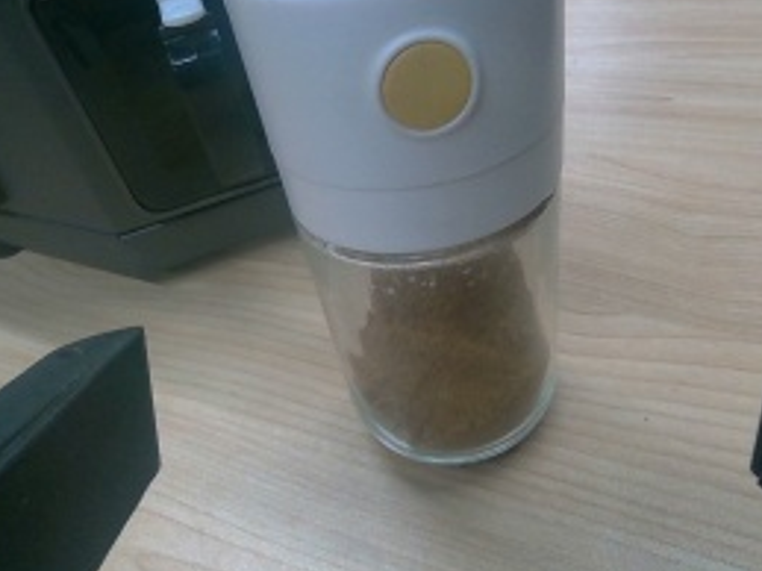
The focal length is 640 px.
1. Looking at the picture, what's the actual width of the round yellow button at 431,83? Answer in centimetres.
I'd estimate 1.4 cm.
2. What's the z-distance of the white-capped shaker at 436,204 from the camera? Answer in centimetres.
Estimated at 11.0 cm.
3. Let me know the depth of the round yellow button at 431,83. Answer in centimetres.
Estimated at 9.6 cm.
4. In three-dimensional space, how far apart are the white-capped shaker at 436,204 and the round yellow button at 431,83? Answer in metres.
I get 0.021 m.
